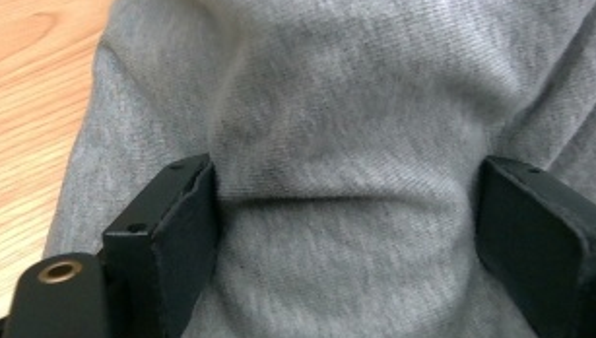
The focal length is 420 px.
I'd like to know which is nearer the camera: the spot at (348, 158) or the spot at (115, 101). the spot at (348, 158)
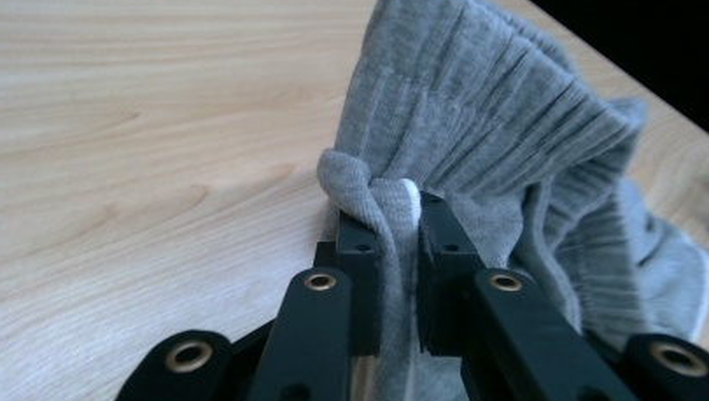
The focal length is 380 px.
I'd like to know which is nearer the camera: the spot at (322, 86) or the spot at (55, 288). the spot at (55, 288)
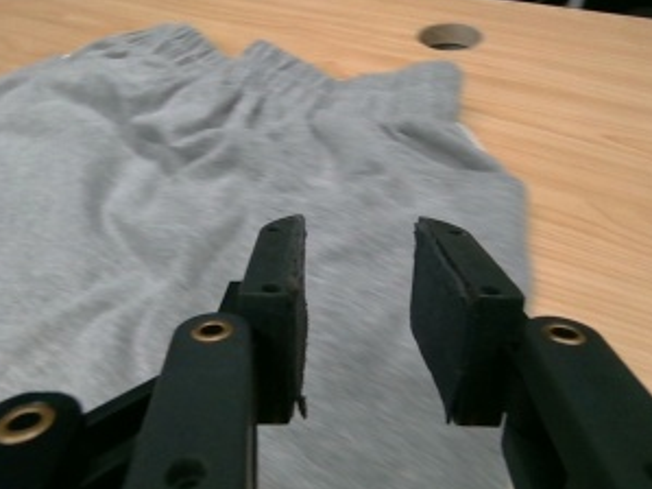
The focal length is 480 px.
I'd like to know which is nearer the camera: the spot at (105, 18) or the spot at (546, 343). the spot at (546, 343)
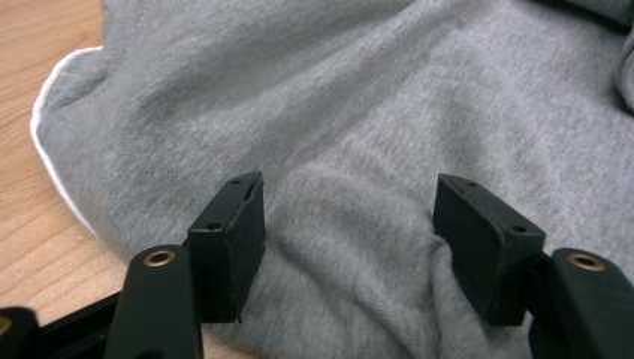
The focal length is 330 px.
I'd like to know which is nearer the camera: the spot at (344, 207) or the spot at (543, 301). the spot at (543, 301)
